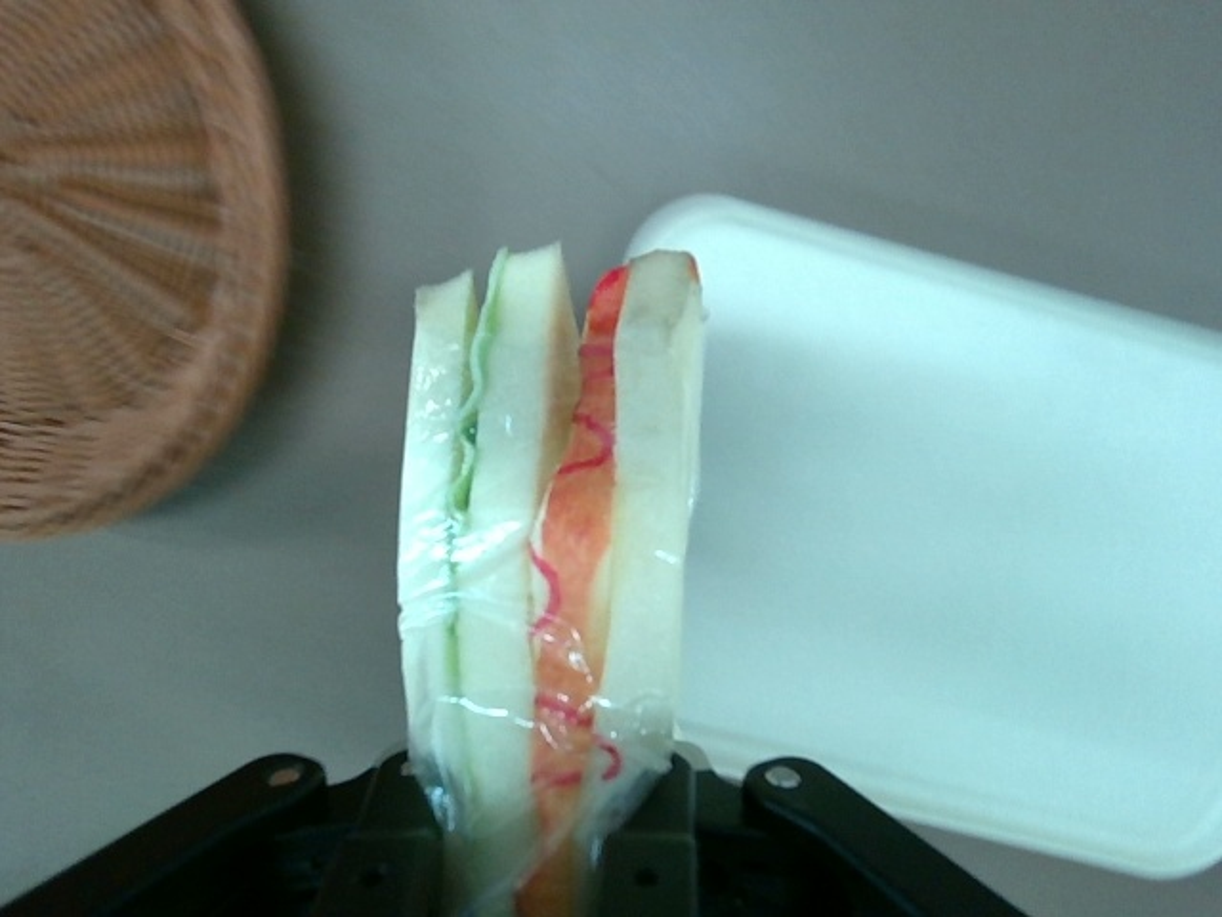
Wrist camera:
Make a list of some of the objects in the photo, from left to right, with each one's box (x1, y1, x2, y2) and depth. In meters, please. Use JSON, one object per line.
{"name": "brown wicker basket", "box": [0, 0, 286, 541], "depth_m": 0.294}
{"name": "white plastic tray", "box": [630, 197, 1222, 877], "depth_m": 0.338}

